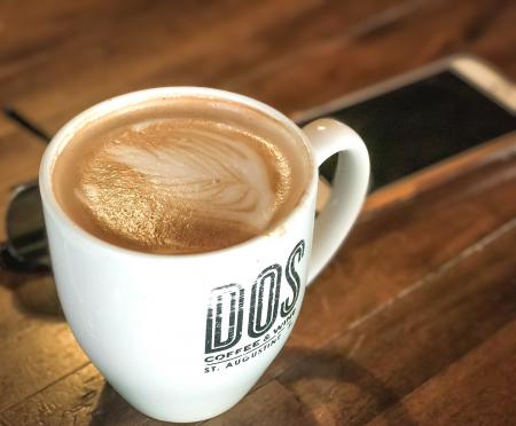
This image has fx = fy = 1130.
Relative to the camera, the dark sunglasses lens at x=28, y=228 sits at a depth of 45.6 cm.
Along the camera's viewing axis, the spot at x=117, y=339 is 36.0 cm out.
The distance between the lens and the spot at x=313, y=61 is 56.5 cm.
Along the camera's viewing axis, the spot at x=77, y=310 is 36.6 cm out.
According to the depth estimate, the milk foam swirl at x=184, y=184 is 36.8 cm from the camera.
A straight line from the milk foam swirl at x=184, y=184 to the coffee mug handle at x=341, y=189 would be 6.9 cm long.
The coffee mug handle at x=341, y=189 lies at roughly 41.0 cm from the camera.
